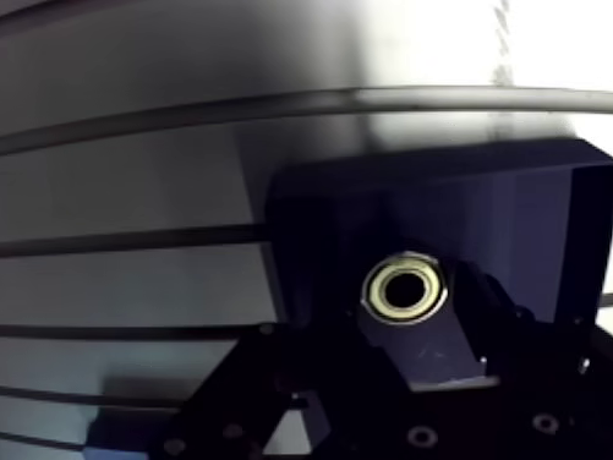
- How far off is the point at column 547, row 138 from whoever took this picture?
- Maybe 6.4 inches.
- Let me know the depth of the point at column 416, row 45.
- 5.9 inches from the camera.
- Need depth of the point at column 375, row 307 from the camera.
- It's 7.0 inches away.
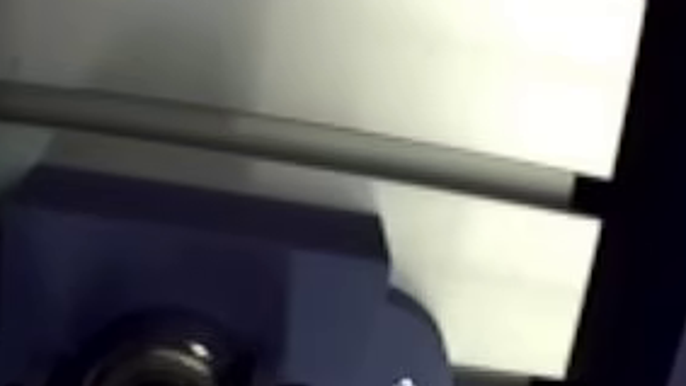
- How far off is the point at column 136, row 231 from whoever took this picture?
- Maybe 6.7 inches.
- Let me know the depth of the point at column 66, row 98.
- 7.5 inches from the camera.
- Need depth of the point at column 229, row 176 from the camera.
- It's 7.6 inches away.
